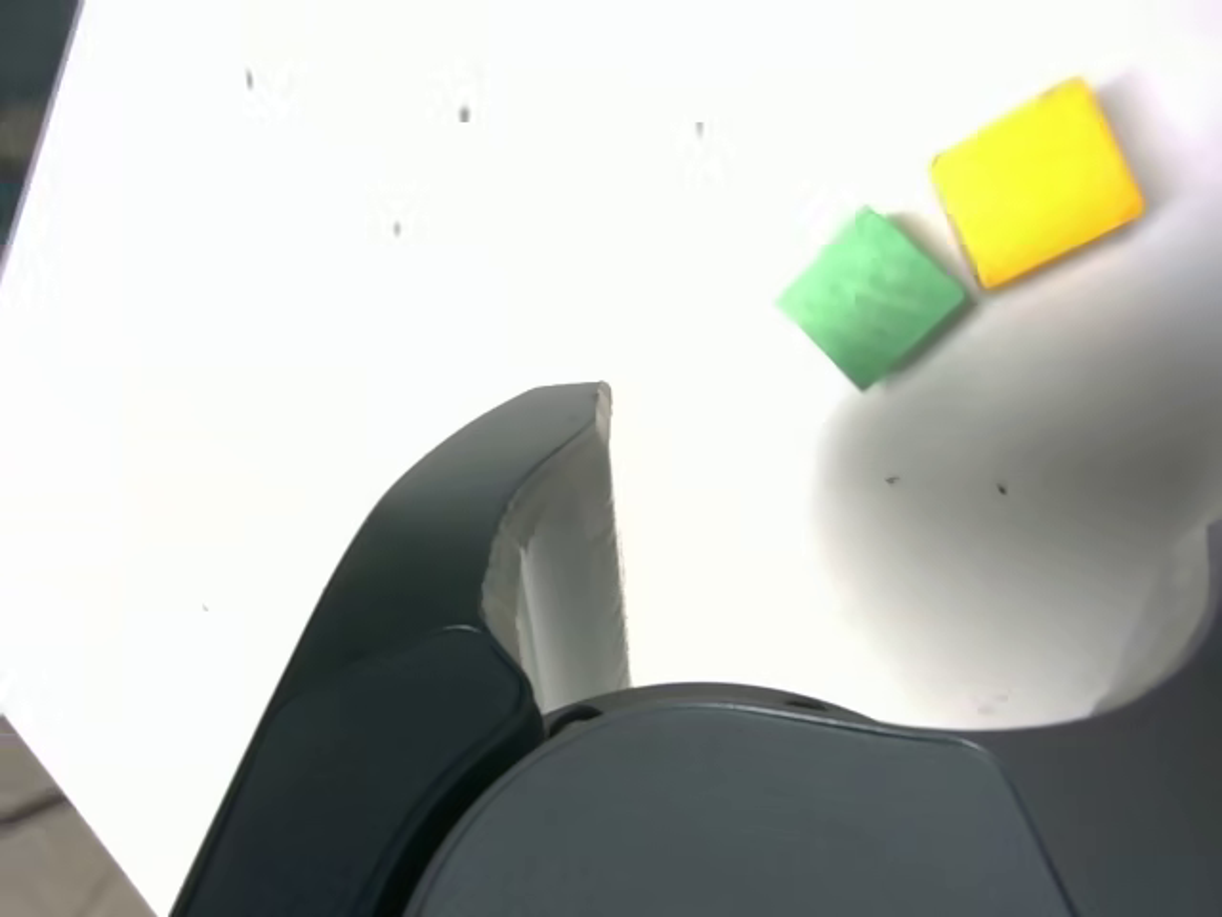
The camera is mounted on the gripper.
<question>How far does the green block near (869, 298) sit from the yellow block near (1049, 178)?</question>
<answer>About 0.054 metres apart.</answer>
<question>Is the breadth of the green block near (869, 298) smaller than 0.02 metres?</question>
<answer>no</answer>
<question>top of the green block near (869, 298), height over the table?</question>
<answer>It reaches 0.039 metres.</answer>
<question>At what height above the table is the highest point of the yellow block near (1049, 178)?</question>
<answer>It reaches 0.038 metres.</answer>
